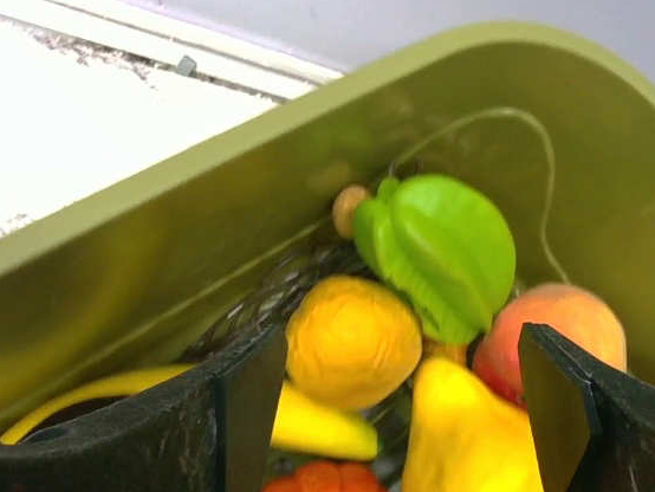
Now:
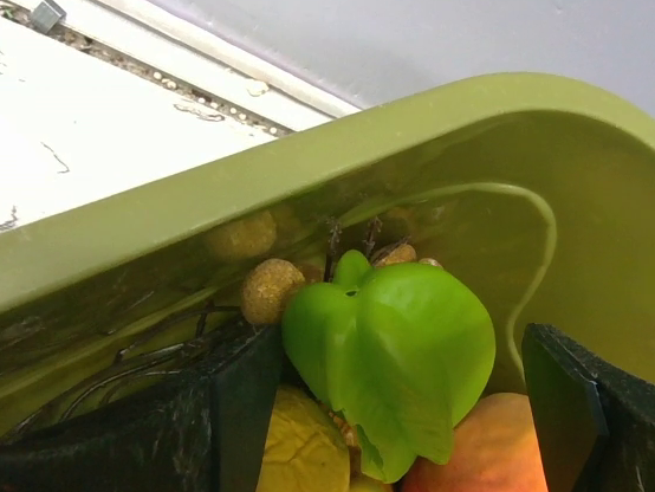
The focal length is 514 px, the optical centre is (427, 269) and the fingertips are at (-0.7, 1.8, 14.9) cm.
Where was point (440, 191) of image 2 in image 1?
[456, 123]
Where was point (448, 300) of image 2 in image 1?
[455, 196]
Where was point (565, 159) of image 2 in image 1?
[542, 83]
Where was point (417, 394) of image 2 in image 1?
[450, 271]
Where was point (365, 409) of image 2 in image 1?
[411, 282]
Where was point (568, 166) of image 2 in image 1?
[546, 89]
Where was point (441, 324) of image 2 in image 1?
[454, 214]
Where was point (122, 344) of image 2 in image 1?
[261, 272]
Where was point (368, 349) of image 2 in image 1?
[401, 237]
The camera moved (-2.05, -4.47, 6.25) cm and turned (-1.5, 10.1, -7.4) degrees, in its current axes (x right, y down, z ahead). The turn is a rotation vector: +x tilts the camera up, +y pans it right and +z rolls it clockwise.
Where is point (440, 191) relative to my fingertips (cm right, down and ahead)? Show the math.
Same point in image 1: (456, 123)
Lens distortion: small
Corrected for the turn = (456, 123) rotated by (1.5, -10.1, 7.4) degrees = (385, 107)
Shift in y = 107 − 191 = -84 px
Pixels from centre = 107 − 269 = -162 px
Depth = (focal length × move down − pixels from centre × move ahead) / shift = (514 × (-4.47) − (-162) × 6.25) / (-84) = (-2297.58 − (-1012.5)) / (-84) = -1285.08 / (-84) = 15.3 cm
Right of the camera = (x − centre x) × depth / focal length = (440 − 427) × 15.3 / 514 = 0.4 cm
Down from the camera = (y − centre y) × depth / focal length = (191 − 269) × 15.3 / 514 = -2.3 cm
Offset = (right, down, depth) − fingertips = (0.4, -2.3, 15.3) − (-0.7, 1.8, 14.9) = (1.1, -4.1, 0.4) cm
Between the fingers? no
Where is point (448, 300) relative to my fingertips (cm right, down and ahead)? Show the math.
Same point in image 1: (455, 196)
Lens distortion: small
Corrected for the turn = (455, 196) rotated by (1.5, -10.1, 7.4) degrees = (374, 180)
Shift in y = 180 − 300 = -120 px
Pixels from centre = 180 − 269 = -89 px
Depth = (focal length × move down − pixels from centre × move ahead) / shift = (514 × (-4.47) − (-89) × 6.25) / (-120) = (-2297.58 − (-556.25)) / (-120) = -1741.33 / (-120) = 14.5 cm
Right of the camera = (x − centre x) × depth / focal length = (448 − 427) × 14.5 / 514 = 0.6 cm
Down from the camera = (y − centre y) × depth / focal length = (300 − 269) × 14.5 / 514 = 0.9 cm
Offset = (right, down, depth) − fingertips = (0.6, 0.9, 14.5) − (-0.7, 1.8, 14.9) = (1.3, -0.9, -0.4) cm
Between the fingers? yes
